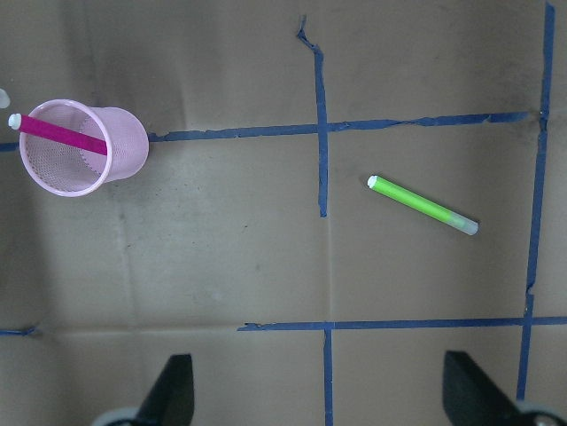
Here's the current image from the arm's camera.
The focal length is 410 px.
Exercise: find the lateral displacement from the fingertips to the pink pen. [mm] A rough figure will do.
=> 242 mm to the left
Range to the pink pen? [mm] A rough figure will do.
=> 364 mm
